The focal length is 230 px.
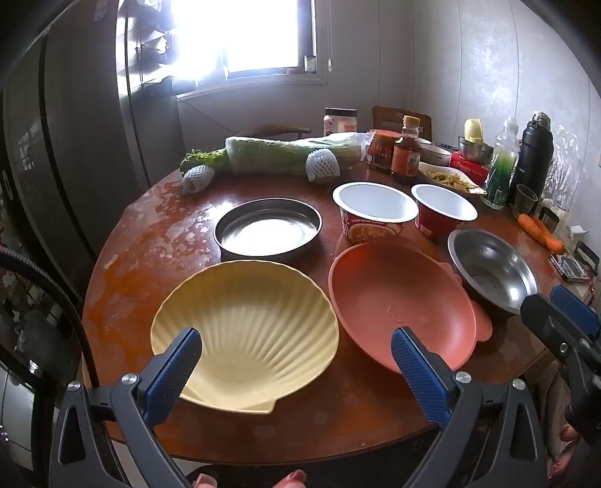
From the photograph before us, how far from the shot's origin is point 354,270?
228 mm

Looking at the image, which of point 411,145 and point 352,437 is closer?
point 352,437

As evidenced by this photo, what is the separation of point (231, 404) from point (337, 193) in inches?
10.03

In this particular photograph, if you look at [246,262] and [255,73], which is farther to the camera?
[255,73]

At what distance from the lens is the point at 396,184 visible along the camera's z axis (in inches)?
17.69

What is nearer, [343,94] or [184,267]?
[184,267]

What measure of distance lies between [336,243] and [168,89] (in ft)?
3.233

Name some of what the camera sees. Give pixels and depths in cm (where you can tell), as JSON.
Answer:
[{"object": "round wooden table", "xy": [330, 404], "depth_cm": 14.7}, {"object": "steel bowl", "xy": [492, 270], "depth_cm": 23.4}, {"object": "fridge", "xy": [75, 150]}, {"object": "wrapped cabbage", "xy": [289, 154], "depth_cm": 41.6}, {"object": "round steel pan", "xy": [268, 229], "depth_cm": 31.4}, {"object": "cream shell-shaped plate", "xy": [247, 331], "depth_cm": 19.4}]

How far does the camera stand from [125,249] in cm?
28.9

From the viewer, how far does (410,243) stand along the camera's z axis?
0.810 ft

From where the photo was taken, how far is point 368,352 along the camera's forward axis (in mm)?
149

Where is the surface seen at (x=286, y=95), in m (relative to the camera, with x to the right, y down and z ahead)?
(-0.075, -1.009, 1.123)

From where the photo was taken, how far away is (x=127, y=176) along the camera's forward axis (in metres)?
0.673

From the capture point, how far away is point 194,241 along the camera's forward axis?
0.297m

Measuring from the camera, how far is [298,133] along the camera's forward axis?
3.980ft

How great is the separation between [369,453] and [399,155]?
49.7 cm

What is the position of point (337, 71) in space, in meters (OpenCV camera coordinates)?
(0.242, -1.174, 1.041)

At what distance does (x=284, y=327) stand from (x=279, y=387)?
5.7cm
